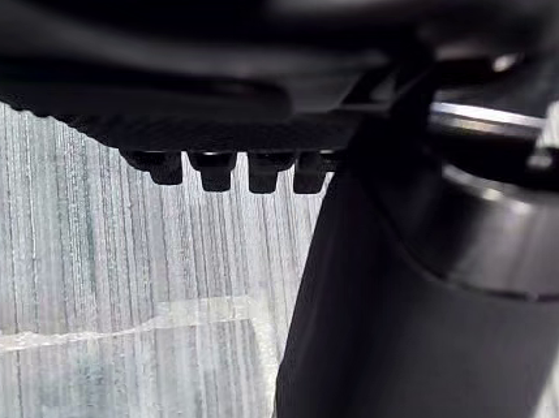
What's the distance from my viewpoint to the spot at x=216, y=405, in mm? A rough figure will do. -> 591 millimeters
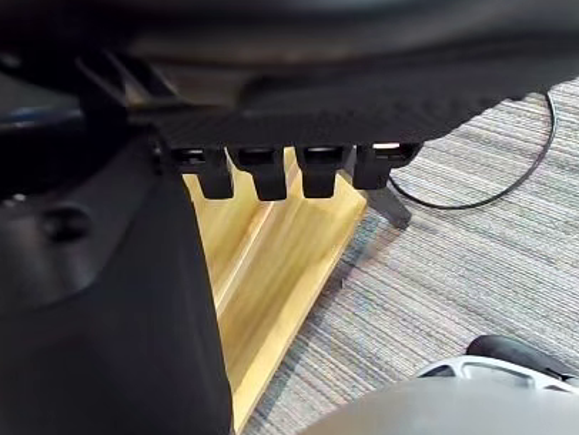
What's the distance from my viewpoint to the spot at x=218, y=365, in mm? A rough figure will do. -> 89 millimeters
